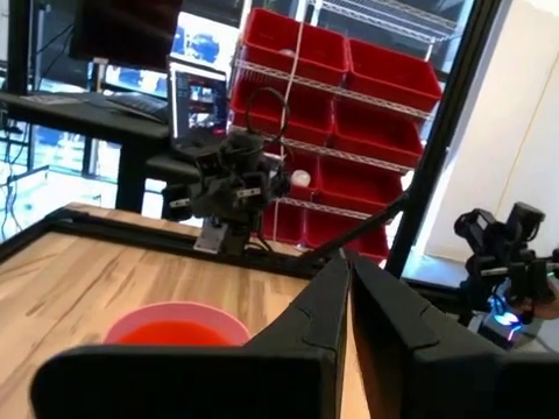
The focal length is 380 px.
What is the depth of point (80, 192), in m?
3.138
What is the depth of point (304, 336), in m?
0.062
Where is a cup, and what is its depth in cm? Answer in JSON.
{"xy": [164, 324], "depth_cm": 43.8}
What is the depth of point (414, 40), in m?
2.633
